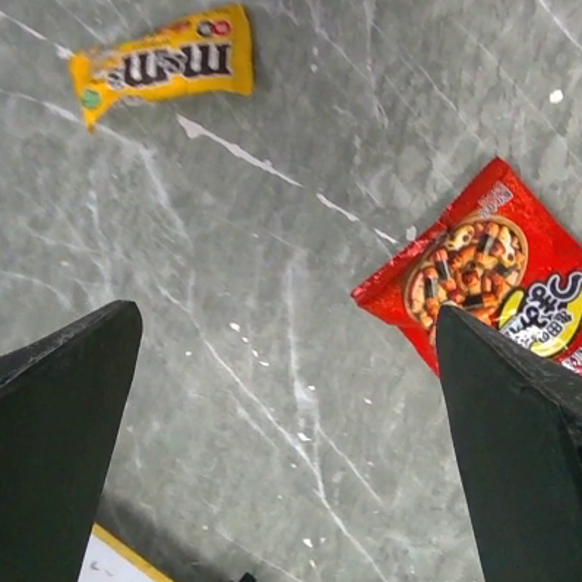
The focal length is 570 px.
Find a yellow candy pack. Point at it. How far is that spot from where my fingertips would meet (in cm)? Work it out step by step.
Where the fingertips would meet: at (313, 320), depth ≈ 14.9 cm
Yellow candy pack: at (198, 54), depth ≈ 36.1 cm
Forward = object depth − fingertip depth = 36.1 − 14.9 = 21.2 cm
Right of the fingertips ≈ -7.1 cm
Down from the fingertips ≈ -14.1 cm
Total distance = √(forward² + right² + down²) = √(21.2² + (-7.1)² + (-14.1)²) = 26.4 cm
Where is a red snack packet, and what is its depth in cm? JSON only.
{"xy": [496, 258], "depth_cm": 30.4}
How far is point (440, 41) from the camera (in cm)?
34.0
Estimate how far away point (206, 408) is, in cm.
38.1
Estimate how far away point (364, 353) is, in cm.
35.1
